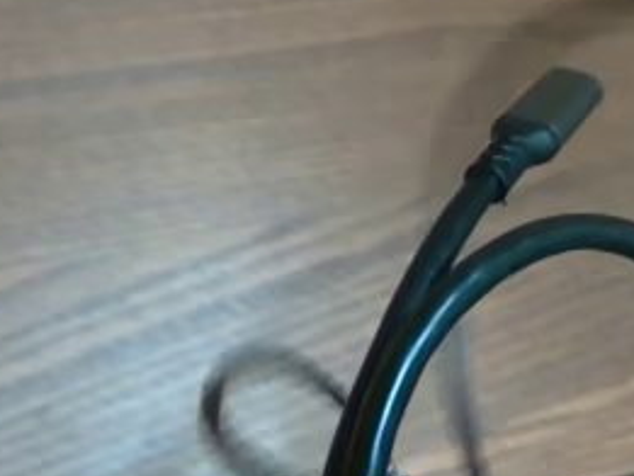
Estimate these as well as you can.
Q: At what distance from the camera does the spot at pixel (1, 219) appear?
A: I'd estimate 0.345 metres.
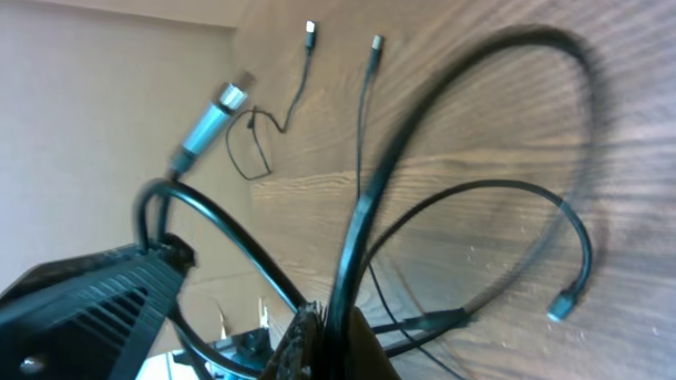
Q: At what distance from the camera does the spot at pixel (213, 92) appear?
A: I'd estimate 0.900 metres.
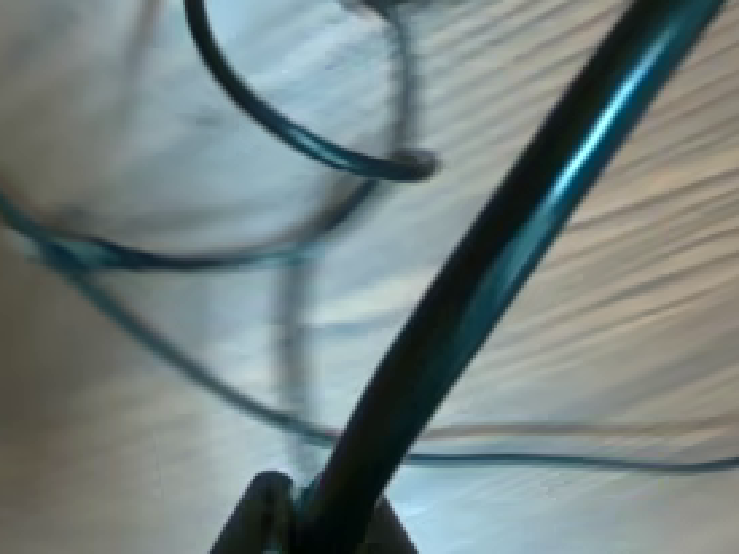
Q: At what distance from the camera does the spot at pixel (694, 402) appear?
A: I'd estimate 0.347 metres.
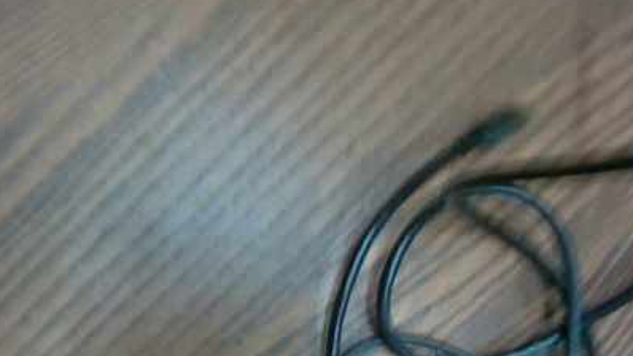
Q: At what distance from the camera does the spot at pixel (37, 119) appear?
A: I'd estimate 0.195 metres.
